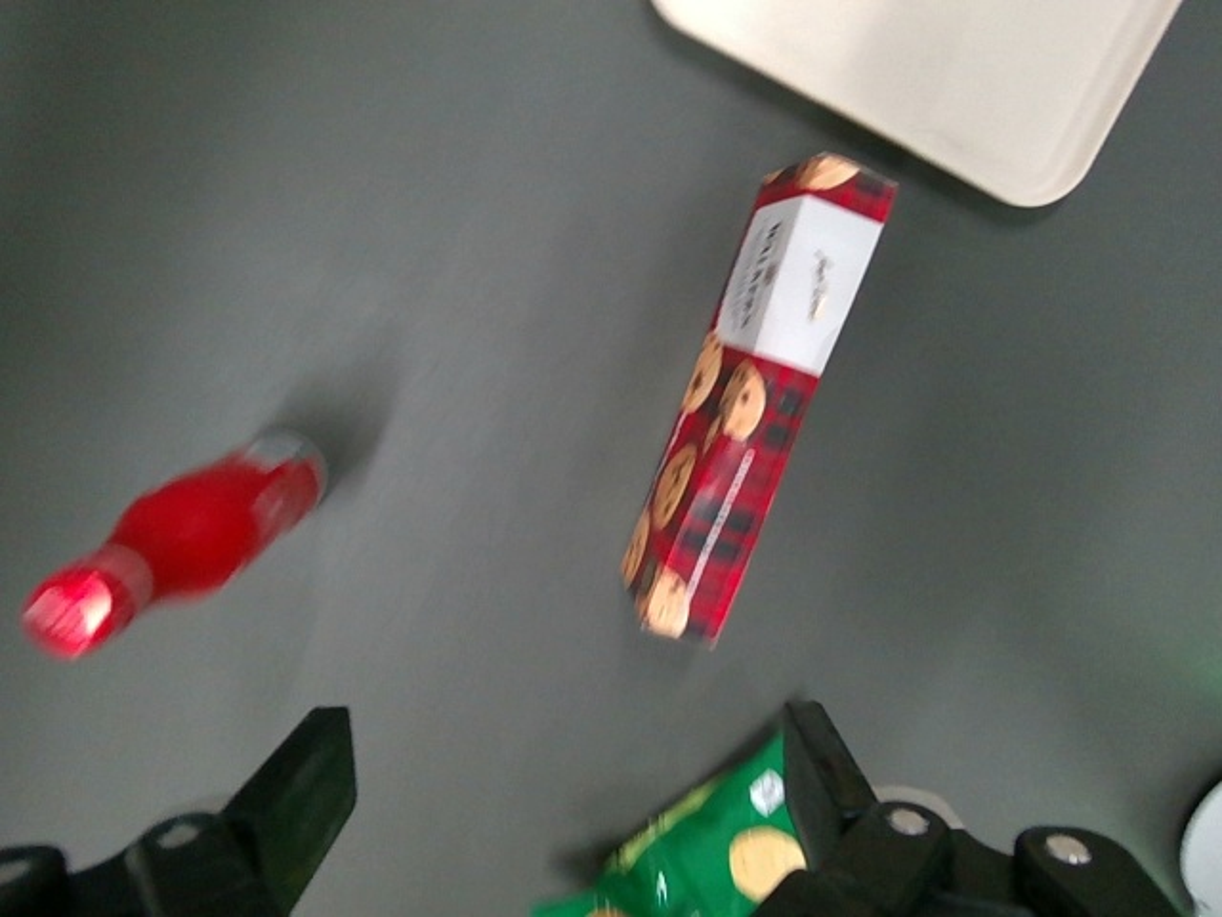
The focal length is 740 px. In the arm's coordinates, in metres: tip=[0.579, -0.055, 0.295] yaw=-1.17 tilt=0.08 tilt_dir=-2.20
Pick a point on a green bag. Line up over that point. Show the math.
Green bag: pixel (699, 854)
Spot straight below the gripper: (572, 458)
Gap right in the image: about 0.070 m
Gap up in the image: about -0.240 m
Image right, in the arm's axes = (cos(yaw), sin(yaw)) = (cos(-1.17), sin(-1.17)) = (0.390, -0.921)
Image up, in the arm's axes = (-sin(yaw), cos(yaw)) = (0.921, 0.390)
Move = gap right * image right + gap up * image up = 0.070 * (0.390, -0.921) + (-0.240) * (0.921, 0.390) = (-0.194, -0.158) m
Target = tip + move = (0.579, -0.055) + (-0.194, -0.158) = (0.385, -0.213) m
Distance to move = sqrt((-0.194)^2 + (-0.158)^2) = 0.250 m
Lined up before the move (within 0.02 m)? 0.250 >= 0.02, so no
